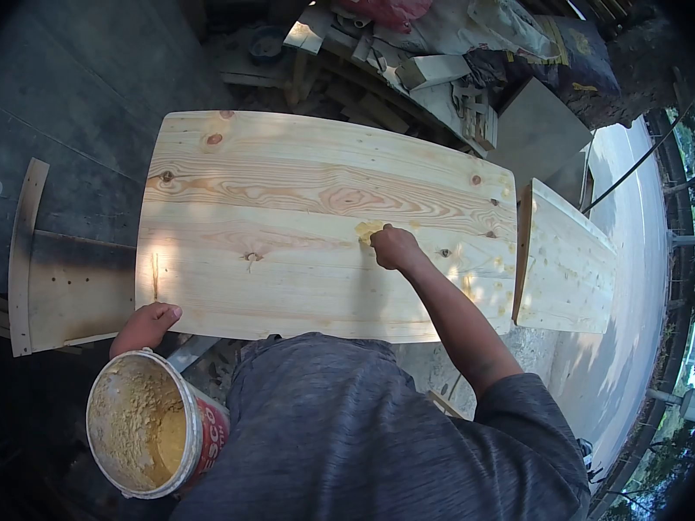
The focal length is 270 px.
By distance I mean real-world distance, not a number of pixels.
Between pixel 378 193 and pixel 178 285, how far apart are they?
1.872 feet

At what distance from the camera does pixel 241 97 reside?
4.050 ft

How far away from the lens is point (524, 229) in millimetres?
908

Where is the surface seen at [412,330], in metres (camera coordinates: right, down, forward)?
(0.182, 0.195, 0.714)

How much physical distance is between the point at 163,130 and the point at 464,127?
1130 millimetres

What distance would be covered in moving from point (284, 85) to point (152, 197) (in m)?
0.855

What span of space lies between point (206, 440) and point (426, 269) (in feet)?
1.345

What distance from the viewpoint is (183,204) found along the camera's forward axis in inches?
22.24

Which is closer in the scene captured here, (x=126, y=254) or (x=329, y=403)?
(x=329, y=403)

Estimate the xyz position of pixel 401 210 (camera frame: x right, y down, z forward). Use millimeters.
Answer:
(148, -137, 713)

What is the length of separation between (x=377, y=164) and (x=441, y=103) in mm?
569

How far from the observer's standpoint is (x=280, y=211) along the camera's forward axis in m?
0.632

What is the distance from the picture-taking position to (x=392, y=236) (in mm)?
510

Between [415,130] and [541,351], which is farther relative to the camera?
[541,351]

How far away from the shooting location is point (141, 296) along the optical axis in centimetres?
52.7

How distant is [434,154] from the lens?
2.429 feet

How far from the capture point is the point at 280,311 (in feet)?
2.063

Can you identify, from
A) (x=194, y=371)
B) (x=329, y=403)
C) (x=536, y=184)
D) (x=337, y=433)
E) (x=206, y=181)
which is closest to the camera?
(x=337, y=433)

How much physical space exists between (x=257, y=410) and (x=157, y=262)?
503 millimetres

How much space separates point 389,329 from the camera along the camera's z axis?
0.699 meters

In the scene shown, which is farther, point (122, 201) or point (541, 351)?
point (541, 351)

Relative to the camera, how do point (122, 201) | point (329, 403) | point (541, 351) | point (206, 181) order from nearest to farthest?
point (329, 403) < point (206, 181) < point (122, 201) < point (541, 351)

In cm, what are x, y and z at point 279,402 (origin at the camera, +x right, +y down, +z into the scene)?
(-7.6, 16.0, 26.4)
